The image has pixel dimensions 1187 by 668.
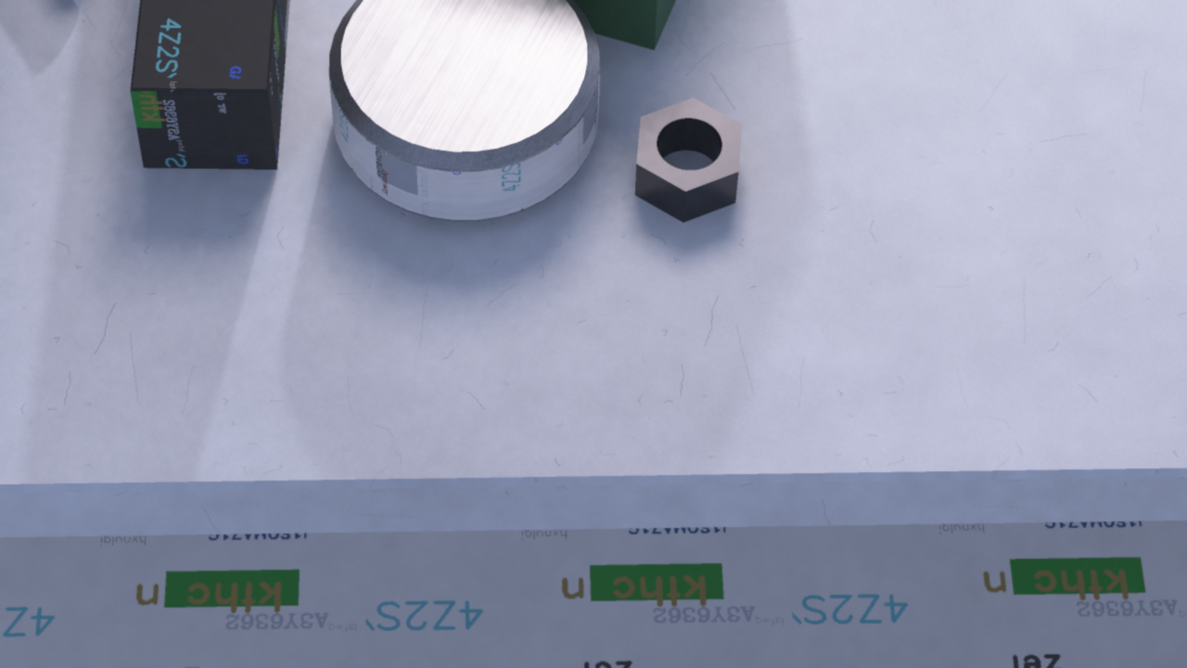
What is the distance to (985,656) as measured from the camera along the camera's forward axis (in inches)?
72.91

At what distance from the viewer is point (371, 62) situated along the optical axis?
3.106ft

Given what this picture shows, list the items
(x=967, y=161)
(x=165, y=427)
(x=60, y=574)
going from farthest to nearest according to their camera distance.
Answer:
(x=60, y=574)
(x=967, y=161)
(x=165, y=427)

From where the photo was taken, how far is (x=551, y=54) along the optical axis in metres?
0.95

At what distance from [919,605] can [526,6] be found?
3.198 feet

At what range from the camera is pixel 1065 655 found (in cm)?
185.3

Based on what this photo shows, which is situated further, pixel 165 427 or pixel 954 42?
pixel 954 42

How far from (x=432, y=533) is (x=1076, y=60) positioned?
3.136ft

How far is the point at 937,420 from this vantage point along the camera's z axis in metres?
0.92

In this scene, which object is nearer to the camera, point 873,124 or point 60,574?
point 873,124

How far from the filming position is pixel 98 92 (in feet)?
3.22

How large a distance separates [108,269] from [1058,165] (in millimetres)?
303

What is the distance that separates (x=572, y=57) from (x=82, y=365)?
7.04 inches

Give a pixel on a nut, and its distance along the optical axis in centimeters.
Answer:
(693, 135), 96.7 centimeters

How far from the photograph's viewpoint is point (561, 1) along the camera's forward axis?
3.156 ft

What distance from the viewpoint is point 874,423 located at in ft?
3.01

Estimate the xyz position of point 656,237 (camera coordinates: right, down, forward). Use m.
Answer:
(0.020, -0.030, 0.955)

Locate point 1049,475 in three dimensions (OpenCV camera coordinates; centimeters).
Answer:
(13.7, 4.2, 91.1)
